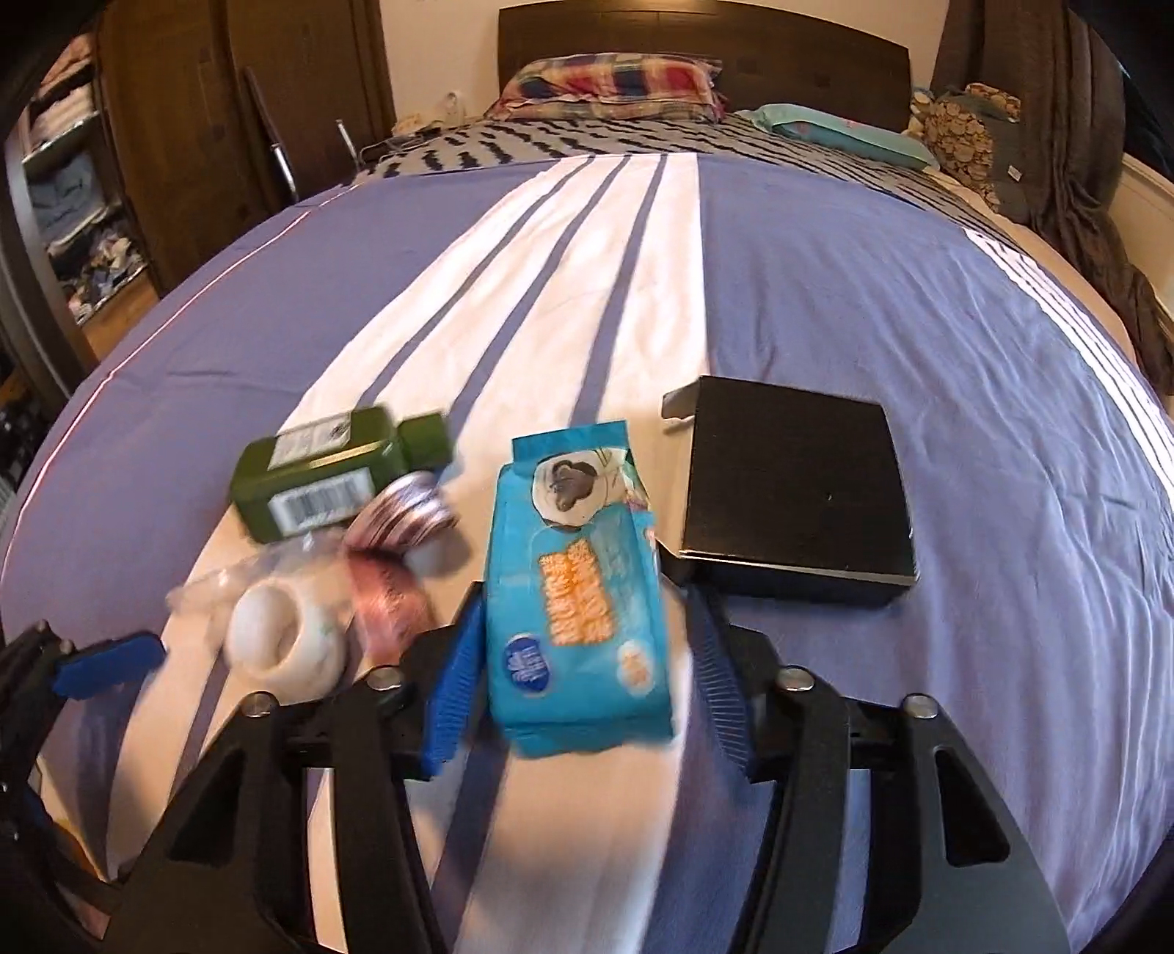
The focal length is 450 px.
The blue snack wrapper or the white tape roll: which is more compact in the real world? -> The white tape roll
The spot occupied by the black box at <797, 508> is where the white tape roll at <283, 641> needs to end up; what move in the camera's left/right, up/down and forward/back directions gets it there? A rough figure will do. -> Right: 145 mm / up: 38 mm / forward: 14 mm
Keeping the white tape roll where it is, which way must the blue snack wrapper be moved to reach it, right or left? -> Left
